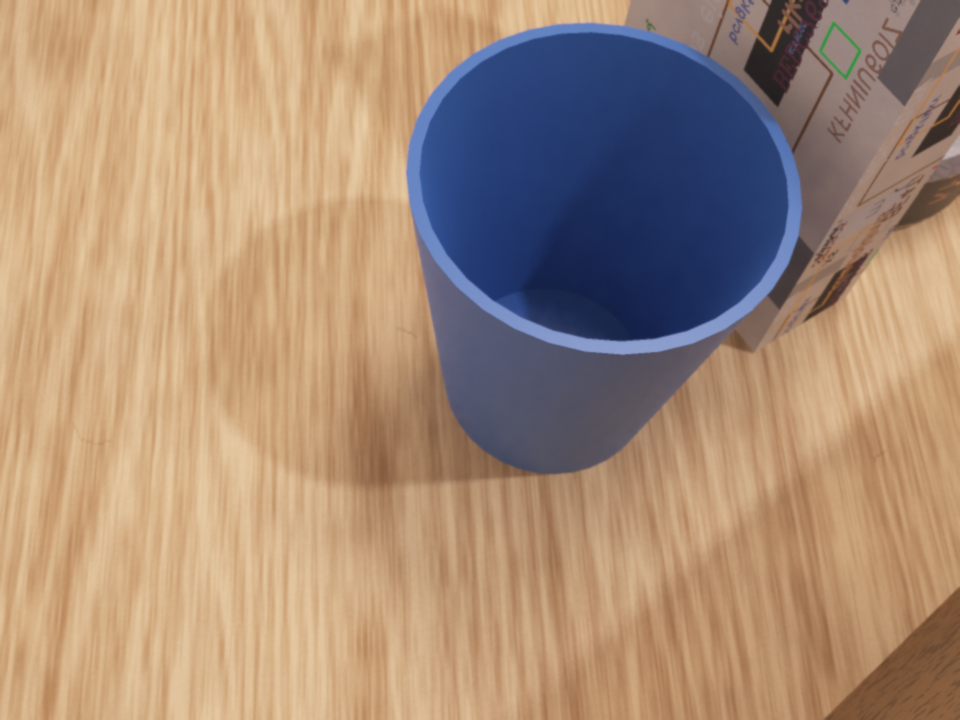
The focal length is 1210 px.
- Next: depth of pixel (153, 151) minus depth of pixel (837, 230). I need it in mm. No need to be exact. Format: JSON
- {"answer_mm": 75}
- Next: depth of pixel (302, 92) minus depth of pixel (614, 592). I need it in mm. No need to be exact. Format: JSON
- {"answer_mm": 69}
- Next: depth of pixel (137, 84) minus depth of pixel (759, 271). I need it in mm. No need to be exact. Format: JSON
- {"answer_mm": 126}
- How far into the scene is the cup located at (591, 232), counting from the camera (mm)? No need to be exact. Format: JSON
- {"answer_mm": 351}
